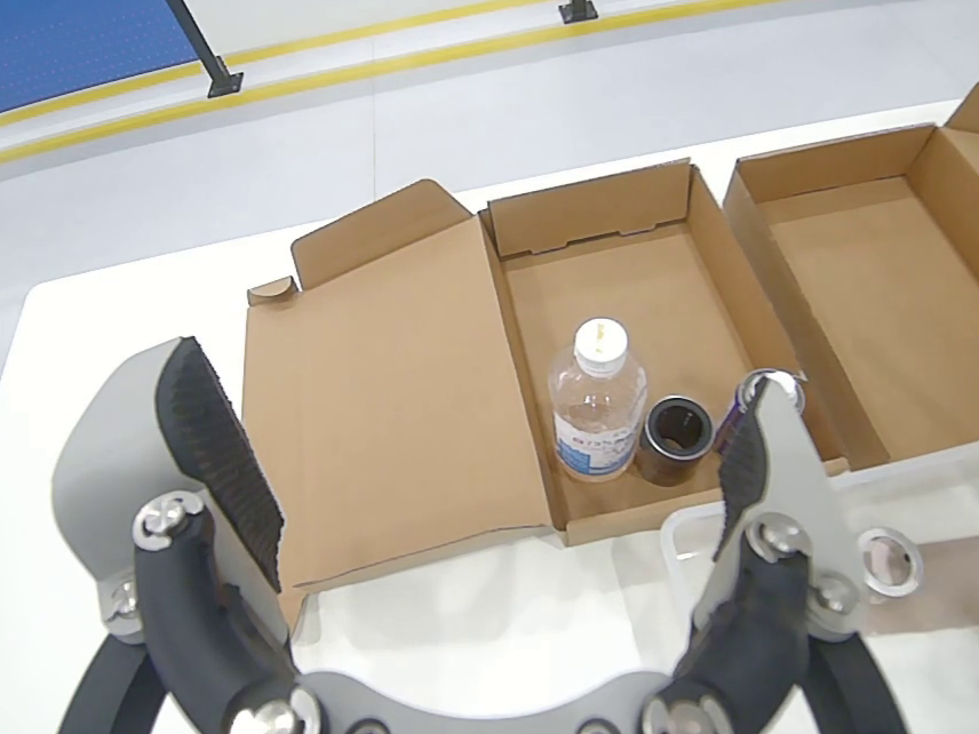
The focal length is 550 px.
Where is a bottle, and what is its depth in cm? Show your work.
Position in the image: (594, 406)
Opposite edges: (551, 402), (647, 393)
Apparent span = √((647 − 551)² + (402 − 393)²) = 96 px
True span ≈ 6.3 cm
Distance = focal length × true span / apparent span = 550 × 6.3 / 96 = 36.1 cm
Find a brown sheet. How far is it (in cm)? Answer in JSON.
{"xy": [950, 582], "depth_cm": 39.3}
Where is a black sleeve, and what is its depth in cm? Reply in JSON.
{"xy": [673, 440], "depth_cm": 42.4}
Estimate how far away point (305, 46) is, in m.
2.24
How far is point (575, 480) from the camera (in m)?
0.46
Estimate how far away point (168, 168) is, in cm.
201.1
